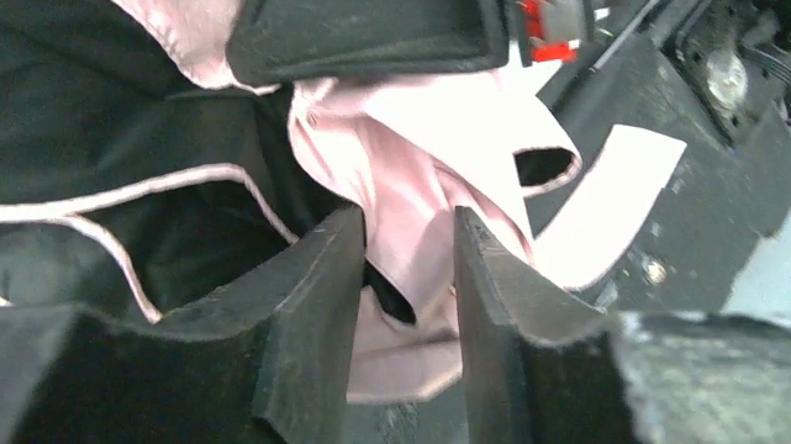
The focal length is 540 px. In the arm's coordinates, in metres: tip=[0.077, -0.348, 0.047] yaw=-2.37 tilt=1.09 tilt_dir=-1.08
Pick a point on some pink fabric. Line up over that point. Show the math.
Pink fabric: at (421, 186)
Where the gripper would land: (411, 213)
Gap right in the picture ~ -0.002 m
Gap up in the picture ~ 0.006 m
Picture right, in the arm's axes = (cos(yaw), sin(yaw)) = (cos(-2.37), sin(-2.37)) = (-0.717, -0.697)
Picture up, in the arm's axes = (-sin(yaw), cos(yaw)) = (0.697, -0.717)
Move = gap right * picture right + gap up * picture up = -0.002 * (-0.717, -0.697) + 0.006 * (0.697, -0.717) = (0.006, -0.003) m
New position = tip + move = (0.077, -0.348) + (0.006, -0.003) = (0.083, -0.351) m
Length of the move = sqrt(0.006**2 + (-0.003)**2) = 0.007 m
Lined up already (within 0.02 m)? 0.007 < 0.02, so yes
